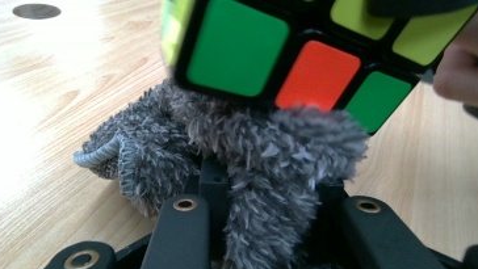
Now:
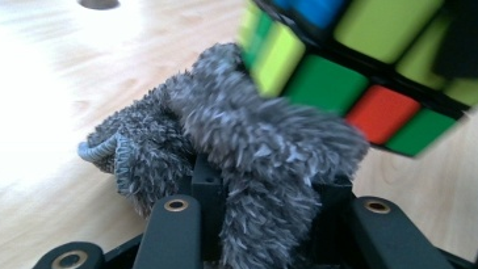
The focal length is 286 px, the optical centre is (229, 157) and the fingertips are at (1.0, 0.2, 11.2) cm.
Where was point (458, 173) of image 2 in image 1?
[417, 158]
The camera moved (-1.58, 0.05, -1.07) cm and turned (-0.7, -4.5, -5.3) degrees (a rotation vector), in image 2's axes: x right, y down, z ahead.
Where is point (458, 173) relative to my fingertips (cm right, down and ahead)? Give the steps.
Same point in image 1: (417, 158)
Lens distortion: small
Without the rotation = (417, 158) rotated by (0.7, 4.5, 5.3) degrees = (450, 174)
Parallax in x = 450 − 458 = -8 px, too small to triangulate
Depth by eye ≈ 24.5 cm
Right of the camera ≈ 19.9 cm
Down from the camera ≈ 1.4 cm
From the fingertips = (right, down, depth) − fingertips = (19.9, 1.4, 24.5) − (1.0, 0.2, 11.2) = (18.9, 1.2, 13.3) cm
Would closing now pinch that exact spot? no
